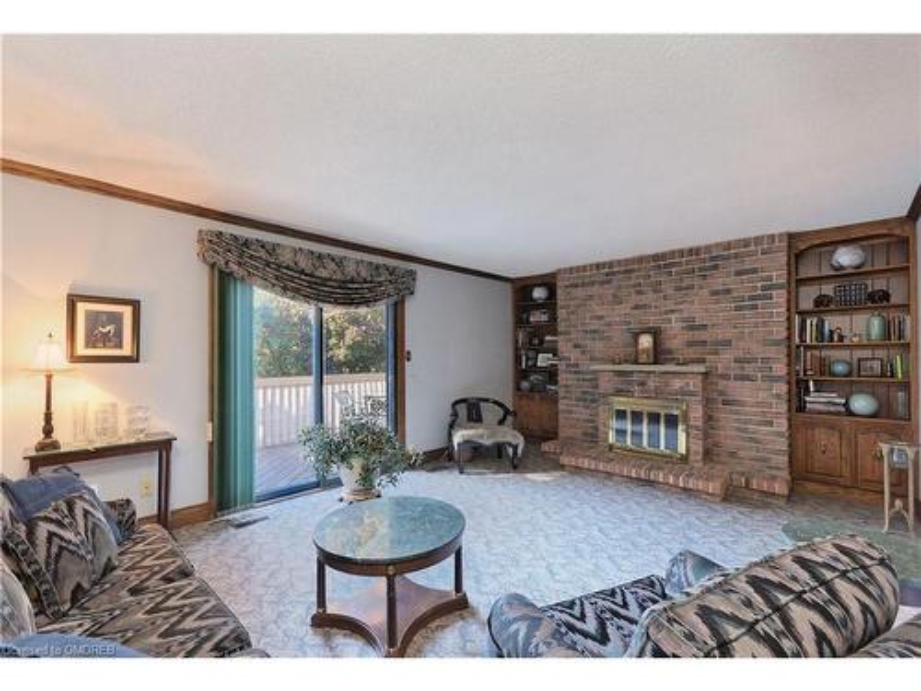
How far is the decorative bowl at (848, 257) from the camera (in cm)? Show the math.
Endpoints: (830, 258), (865, 258)
Actual size ≈ 29.4 cm
Apparent size = 865 − 830 = 35 px
Focal length ≈ 430 px
Depth = focal length × actual size ÷ apparent size = 430 × 29.4 ÷ 35 = 361.2 cm
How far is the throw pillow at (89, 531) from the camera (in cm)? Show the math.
Endpoints: (77, 493), (106, 574)
Actual size ≈ 33.8 cm
Apparent size = √((106 − 77)² + (574 − 493)²) = 86 px
Depth = focal length × actual size ÷ apparent size = 430 × 33.8 ÷ 86 = 169.0 cm
